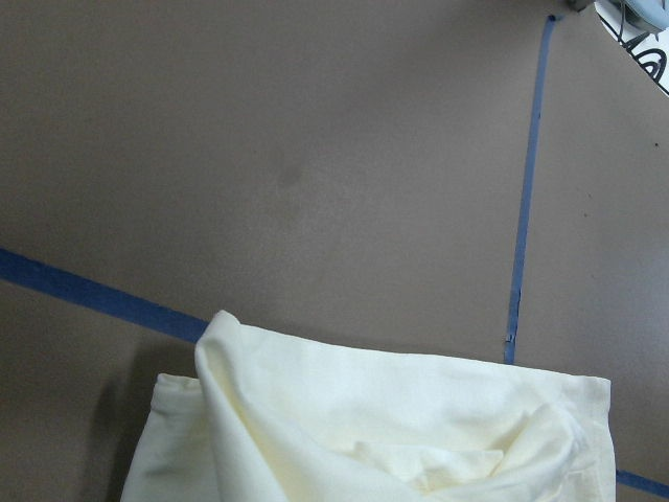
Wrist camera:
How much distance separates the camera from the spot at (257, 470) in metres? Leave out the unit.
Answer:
0.161
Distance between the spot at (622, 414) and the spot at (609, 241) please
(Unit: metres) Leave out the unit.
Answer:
0.137
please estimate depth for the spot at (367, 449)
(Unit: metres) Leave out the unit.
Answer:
0.219
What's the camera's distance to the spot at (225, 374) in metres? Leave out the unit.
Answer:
0.170
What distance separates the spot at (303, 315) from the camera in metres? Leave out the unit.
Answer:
0.227
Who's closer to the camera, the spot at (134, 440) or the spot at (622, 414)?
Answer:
spot at (134, 440)
